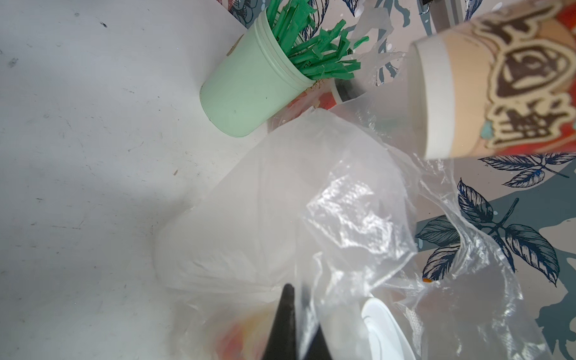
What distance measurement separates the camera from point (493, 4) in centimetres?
56.5

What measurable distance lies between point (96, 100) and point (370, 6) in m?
0.644

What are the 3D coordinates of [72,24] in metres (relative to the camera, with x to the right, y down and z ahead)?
(-0.238, -0.161, 0.237)

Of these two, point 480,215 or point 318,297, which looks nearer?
point 318,297

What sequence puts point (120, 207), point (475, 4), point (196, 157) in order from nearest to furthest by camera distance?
1. point (120, 207)
2. point (196, 157)
3. point (475, 4)

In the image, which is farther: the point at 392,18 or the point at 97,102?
the point at 392,18

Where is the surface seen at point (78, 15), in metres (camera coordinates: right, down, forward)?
(-0.239, -0.177, 0.244)

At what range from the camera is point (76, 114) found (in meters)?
0.213

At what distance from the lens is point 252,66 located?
0.271 m

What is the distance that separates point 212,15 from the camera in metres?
0.438

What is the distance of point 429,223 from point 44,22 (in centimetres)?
88.3

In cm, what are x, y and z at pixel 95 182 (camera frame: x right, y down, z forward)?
(-18.1, 0.2, 20.7)

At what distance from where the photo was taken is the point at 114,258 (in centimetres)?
20.0

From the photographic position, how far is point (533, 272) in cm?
49.8

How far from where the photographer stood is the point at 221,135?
34.5 cm

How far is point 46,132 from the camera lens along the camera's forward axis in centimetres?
19.3

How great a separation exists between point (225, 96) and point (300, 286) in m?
0.284

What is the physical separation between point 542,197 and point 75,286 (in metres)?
0.858

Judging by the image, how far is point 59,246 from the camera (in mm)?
178

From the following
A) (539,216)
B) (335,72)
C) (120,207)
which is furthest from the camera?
(539,216)

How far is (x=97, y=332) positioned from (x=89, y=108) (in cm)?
19.4

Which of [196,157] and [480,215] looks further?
[480,215]

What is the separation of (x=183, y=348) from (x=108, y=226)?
130 mm
